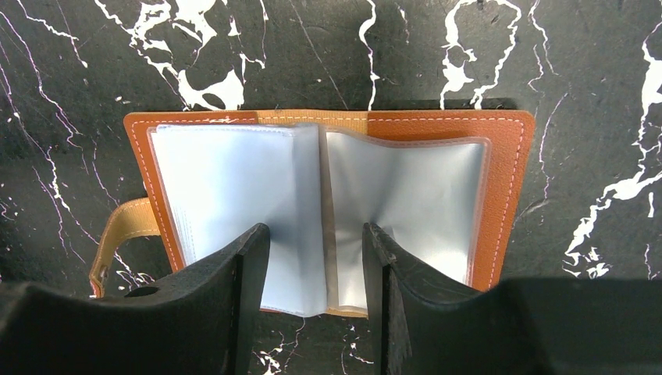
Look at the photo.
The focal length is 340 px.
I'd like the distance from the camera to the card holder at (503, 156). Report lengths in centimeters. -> 12.6
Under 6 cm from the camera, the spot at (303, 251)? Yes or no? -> no
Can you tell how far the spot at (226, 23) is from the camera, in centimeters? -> 12.4
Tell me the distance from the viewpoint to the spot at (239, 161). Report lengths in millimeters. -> 134
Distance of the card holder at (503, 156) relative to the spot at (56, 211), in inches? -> 8.4
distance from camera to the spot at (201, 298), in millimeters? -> 70
